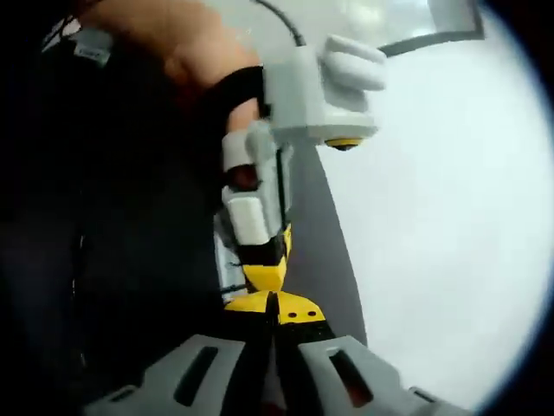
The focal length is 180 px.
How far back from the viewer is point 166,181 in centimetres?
11.3

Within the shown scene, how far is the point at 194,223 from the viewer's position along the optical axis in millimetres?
122

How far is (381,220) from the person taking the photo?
0.445m

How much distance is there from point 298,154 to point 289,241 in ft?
0.942

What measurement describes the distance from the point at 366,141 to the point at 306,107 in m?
0.563

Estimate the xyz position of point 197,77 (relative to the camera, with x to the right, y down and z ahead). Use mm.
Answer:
(-51, -85, 89)

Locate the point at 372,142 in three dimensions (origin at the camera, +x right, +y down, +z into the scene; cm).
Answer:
(32.1, -21.6, 51.8)

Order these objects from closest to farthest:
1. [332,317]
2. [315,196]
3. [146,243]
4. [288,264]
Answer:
[146,243], [288,264], [332,317], [315,196]

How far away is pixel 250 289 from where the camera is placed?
13.7cm

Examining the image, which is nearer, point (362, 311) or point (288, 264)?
point (288, 264)

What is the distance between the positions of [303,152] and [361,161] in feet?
0.702

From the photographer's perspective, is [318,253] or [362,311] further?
[362,311]

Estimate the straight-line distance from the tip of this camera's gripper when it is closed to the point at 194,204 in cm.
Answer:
9.2

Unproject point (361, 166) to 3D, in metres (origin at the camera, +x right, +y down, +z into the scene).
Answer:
(0.271, -0.129, 0.524)

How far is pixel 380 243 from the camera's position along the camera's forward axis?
0.428m

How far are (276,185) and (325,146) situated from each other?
1.929 feet

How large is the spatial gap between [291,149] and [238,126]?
7.9 cm

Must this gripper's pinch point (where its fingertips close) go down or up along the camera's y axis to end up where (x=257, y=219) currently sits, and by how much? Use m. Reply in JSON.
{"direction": "up", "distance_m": 0.049}

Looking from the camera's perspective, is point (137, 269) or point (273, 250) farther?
point (273, 250)

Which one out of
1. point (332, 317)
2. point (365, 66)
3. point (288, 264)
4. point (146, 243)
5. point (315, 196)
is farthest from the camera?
point (315, 196)

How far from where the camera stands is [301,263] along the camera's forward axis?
0.228 metres

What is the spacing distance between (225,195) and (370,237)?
1.516 feet

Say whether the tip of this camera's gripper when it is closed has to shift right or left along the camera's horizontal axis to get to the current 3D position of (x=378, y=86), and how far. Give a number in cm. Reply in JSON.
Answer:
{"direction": "right", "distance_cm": 4.4}

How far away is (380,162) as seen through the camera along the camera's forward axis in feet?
1.600

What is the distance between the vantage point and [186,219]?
4.65 inches

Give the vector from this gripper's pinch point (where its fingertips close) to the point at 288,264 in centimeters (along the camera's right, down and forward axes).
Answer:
(0.3, 1.0, 7.5)

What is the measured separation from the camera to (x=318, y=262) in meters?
0.277
